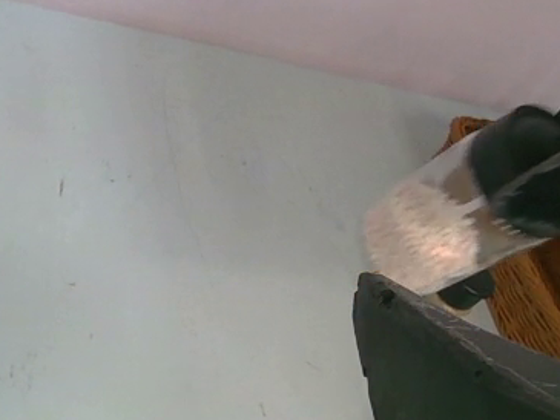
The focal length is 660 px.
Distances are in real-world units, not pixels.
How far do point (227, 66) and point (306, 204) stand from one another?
211 mm

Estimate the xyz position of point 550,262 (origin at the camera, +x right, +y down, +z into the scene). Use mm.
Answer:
(286, 57, 768)

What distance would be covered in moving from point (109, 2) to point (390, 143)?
370 mm

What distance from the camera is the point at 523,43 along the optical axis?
92.0cm

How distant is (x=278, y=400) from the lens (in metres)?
0.516

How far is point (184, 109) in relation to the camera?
0.695 m

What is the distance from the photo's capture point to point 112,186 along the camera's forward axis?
57.8cm

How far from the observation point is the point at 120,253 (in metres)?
0.534

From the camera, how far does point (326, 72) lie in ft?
2.858

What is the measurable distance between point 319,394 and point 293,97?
385 millimetres

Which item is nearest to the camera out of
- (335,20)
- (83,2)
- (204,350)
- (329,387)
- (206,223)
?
(204,350)

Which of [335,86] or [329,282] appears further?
[335,86]

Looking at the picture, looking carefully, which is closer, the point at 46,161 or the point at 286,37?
the point at 46,161

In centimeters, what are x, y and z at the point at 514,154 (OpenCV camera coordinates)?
(10.4, -2.5, 32.0)

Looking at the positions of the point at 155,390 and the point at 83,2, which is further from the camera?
the point at 83,2

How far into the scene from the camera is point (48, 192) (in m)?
0.540

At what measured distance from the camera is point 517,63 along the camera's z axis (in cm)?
94.4

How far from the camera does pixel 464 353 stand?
102mm

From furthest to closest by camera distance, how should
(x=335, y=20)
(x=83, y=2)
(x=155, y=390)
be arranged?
(x=335, y=20), (x=83, y=2), (x=155, y=390)

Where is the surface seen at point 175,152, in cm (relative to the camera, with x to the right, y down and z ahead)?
(-10.4, -5.7, 64.4)

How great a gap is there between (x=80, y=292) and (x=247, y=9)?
16.89 inches

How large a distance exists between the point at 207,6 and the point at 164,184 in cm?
26.2

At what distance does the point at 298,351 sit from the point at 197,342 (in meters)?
0.090
